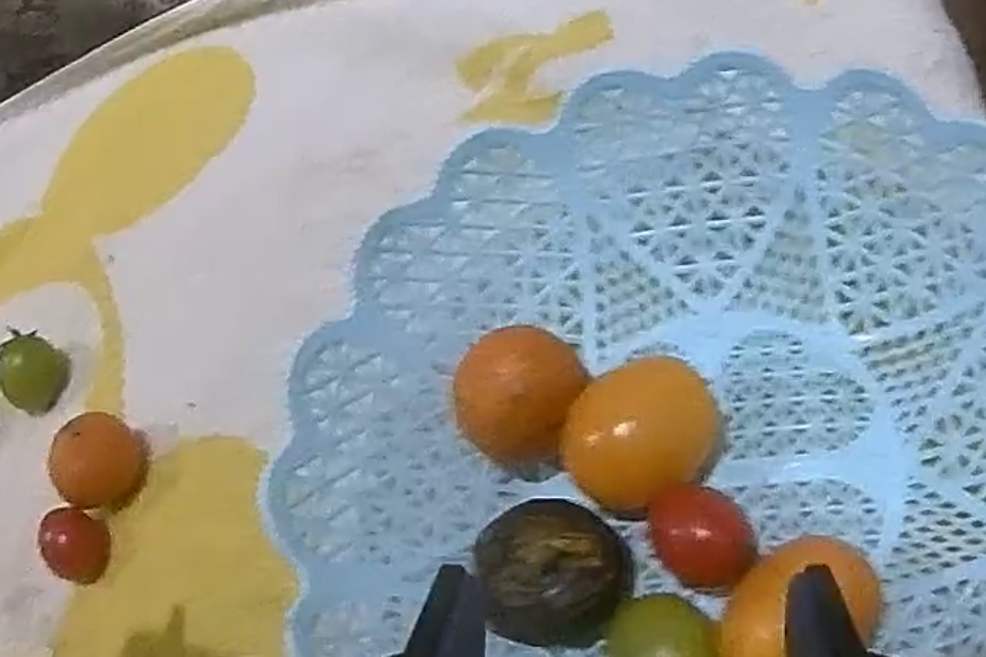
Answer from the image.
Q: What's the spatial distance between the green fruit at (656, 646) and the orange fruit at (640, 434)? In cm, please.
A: 5.3cm
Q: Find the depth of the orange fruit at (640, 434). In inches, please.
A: 8.9in
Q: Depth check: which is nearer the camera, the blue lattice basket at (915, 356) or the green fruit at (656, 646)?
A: the green fruit
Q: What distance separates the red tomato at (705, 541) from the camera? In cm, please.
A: 21.4cm
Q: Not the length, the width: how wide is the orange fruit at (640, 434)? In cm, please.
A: 4.2cm
